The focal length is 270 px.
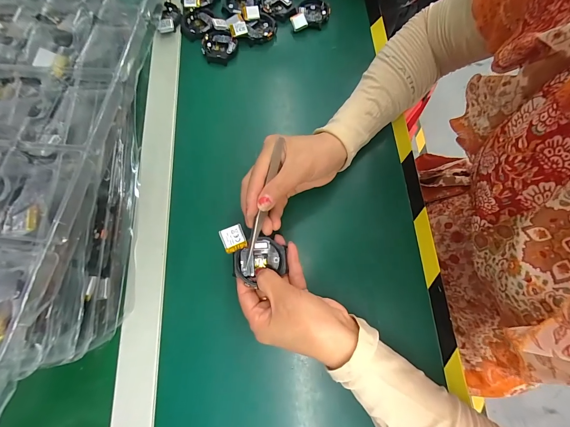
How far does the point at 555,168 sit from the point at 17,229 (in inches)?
15.97

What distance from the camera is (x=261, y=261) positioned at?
0.276 meters

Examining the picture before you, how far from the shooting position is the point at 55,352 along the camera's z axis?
0.222 meters

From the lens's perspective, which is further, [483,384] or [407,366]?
[483,384]

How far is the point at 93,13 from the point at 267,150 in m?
0.209

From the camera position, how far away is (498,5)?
0.230 meters

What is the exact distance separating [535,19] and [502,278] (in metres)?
0.204

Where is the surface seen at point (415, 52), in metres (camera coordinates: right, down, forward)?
(0.149, -0.184, 0.311)

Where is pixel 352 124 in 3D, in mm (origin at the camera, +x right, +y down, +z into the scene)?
(73, -96, 292)

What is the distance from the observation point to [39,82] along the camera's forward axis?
0.248 meters

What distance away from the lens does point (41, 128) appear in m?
0.240

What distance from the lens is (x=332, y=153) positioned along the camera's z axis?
0.904 feet

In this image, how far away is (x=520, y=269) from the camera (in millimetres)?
207

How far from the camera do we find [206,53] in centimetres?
38.4

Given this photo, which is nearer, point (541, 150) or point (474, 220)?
point (541, 150)

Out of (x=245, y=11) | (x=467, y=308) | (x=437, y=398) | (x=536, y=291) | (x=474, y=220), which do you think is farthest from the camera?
(x=245, y=11)

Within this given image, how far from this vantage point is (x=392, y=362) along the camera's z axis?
22.4 centimetres

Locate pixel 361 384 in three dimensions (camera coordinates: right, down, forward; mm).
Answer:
(59, 132, 210)

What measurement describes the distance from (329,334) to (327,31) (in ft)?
1.353

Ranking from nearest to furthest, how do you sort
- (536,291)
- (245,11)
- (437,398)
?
1. (536,291)
2. (437,398)
3. (245,11)

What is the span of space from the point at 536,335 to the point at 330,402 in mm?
179

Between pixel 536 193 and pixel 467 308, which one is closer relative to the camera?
pixel 536 193

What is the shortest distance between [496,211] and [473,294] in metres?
0.165
